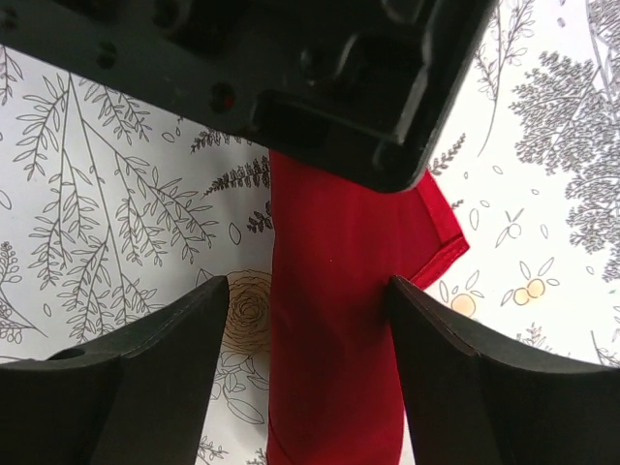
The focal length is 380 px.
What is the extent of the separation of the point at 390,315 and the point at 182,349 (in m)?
0.078

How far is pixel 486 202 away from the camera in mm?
169

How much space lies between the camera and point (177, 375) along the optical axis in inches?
3.71

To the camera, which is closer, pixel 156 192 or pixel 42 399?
pixel 42 399

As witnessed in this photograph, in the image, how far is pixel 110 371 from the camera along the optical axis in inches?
2.52

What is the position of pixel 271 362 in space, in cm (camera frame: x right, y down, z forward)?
(-1.5, 5.0, 15.0)

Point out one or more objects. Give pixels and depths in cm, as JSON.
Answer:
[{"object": "roll", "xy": [335, 320], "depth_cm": 13.6}]

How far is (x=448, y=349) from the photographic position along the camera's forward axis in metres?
0.084

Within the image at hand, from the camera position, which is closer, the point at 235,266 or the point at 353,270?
the point at 353,270

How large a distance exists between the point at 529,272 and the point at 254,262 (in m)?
0.128

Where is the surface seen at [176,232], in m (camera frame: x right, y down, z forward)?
(-0.055, -0.002, 0.157)

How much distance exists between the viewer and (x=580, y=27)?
15.8 centimetres

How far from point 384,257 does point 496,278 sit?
0.069m

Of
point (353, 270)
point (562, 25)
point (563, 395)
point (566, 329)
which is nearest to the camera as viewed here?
point (563, 395)

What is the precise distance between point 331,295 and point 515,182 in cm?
10.1

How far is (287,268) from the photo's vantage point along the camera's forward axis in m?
0.137

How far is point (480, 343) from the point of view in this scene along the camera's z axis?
83mm

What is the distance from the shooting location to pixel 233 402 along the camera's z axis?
17.5 centimetres
